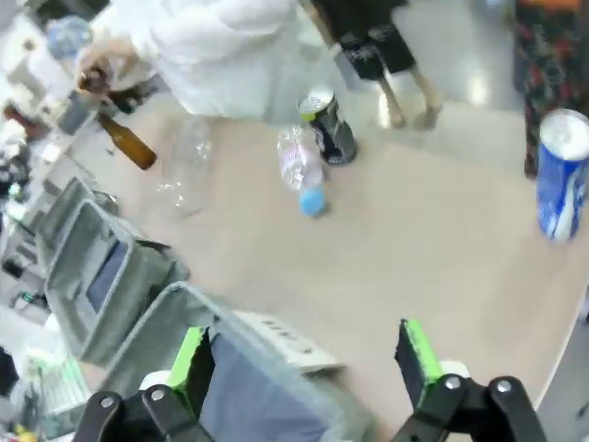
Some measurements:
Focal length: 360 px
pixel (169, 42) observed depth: 0.65m.
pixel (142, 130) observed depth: 1.02m.
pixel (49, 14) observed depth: 3.61m.
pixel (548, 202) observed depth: 0.28m.
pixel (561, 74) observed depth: 0.60m.
